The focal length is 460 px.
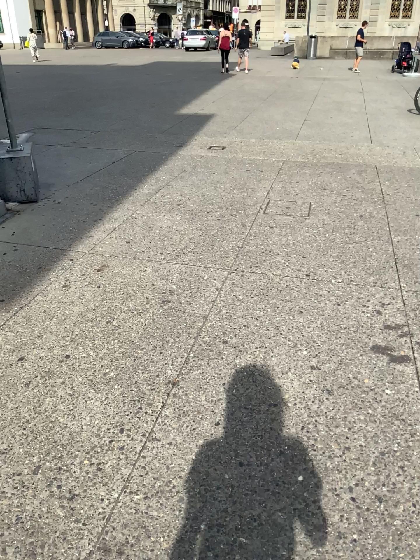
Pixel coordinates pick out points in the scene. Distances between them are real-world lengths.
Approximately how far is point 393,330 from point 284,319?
0.60m

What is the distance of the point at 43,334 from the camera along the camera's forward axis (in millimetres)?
2568

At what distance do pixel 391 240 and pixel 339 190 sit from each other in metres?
1.21

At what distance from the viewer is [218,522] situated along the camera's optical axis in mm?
1590

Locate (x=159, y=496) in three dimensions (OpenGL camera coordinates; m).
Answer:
(-0.18, -0.81, -1.68)

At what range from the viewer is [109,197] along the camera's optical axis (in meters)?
4.59

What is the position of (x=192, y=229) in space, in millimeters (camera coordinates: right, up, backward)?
(-138, 369, -3873)

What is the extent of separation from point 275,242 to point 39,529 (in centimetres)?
258

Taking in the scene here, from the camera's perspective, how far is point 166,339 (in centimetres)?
253

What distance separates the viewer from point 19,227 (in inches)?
156

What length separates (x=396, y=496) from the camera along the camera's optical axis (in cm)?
168

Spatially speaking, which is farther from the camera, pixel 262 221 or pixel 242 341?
pixel 262 221

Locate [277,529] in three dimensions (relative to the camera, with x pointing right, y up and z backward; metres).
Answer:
(0.23, -0.86, -1.57)

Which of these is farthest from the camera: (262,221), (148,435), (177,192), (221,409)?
(177,192)

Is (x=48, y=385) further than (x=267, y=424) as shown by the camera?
Yes

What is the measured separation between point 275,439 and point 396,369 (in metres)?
0.77

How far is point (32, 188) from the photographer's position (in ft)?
14.6

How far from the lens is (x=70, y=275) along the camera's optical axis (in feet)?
10.4

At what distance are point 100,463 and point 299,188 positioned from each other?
364cm

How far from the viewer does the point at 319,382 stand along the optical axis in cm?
221

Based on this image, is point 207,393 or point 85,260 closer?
point 207,393

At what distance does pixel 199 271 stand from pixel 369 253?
50.7 inches

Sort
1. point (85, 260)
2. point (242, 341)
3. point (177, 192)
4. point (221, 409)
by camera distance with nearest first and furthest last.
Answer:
point (221, 409), point (242, 341), point (85, 260), point (177, 192)
